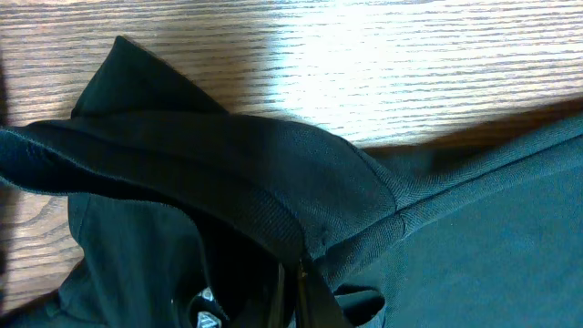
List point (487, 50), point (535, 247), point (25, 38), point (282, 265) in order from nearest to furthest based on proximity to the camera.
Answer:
point (282, 265)
point (25, 38)
point (487, 50)
point (535, 247)

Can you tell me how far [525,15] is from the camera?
0.165m

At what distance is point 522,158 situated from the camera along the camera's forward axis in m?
0.181

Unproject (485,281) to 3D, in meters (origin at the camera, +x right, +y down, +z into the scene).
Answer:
(0.140, 0.084, 0.212)

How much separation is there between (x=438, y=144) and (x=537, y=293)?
5.80 inches

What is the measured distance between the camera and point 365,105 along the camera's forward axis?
171 mm

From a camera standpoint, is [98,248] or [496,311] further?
[496,311]

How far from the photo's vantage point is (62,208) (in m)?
0.172

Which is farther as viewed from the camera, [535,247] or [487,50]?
[535,247]

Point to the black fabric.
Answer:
[228,156]

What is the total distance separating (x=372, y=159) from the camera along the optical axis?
176 millimetres

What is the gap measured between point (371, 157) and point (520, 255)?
0.457 ft

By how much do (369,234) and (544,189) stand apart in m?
0.127

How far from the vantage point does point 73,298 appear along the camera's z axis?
0.589 feet

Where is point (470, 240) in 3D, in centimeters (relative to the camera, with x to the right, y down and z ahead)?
(12.2, 5.2, 20.2)

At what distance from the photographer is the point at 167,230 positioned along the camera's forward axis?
0.178m

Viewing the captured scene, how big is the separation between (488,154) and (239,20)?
6.40 inches

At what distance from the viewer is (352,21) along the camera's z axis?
158 mm
